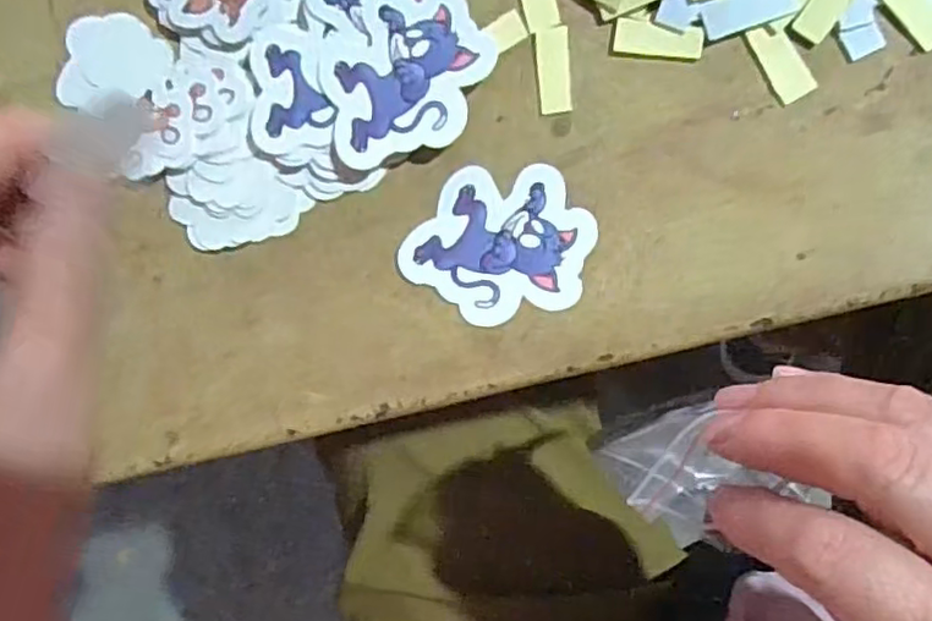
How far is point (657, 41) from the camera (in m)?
0.244
